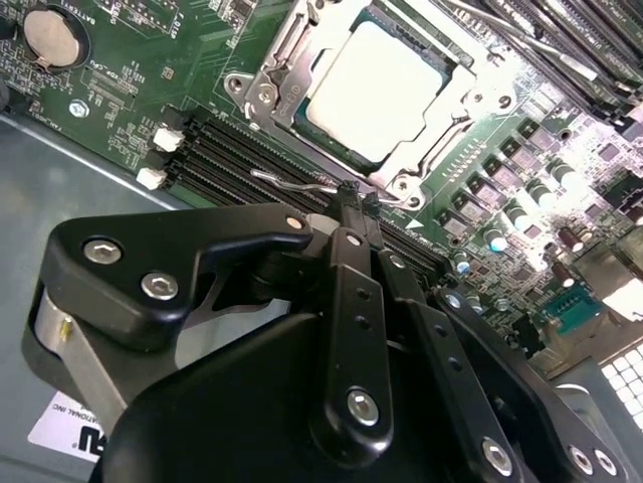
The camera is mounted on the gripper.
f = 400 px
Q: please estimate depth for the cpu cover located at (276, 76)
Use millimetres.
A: About 154 millimetres.
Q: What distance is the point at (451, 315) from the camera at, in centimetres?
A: I'd say 11.0 centimetres.
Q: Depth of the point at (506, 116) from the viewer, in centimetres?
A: The camera is 16.3 centimetres from the point at (506, 116).
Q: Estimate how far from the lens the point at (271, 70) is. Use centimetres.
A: The depth is 15.3 centimetres.
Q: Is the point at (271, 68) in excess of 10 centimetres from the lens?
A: yes
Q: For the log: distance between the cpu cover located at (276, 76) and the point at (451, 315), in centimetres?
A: Around 10.9 centimetres.
